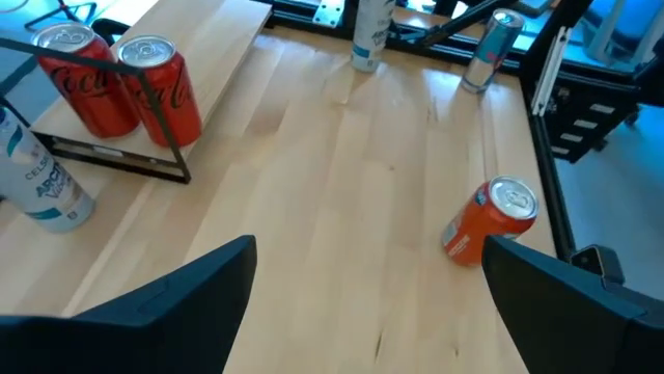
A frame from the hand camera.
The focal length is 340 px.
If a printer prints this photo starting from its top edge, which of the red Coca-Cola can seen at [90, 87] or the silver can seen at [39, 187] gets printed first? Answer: the red Coca-Cola can
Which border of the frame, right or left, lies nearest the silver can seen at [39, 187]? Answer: left
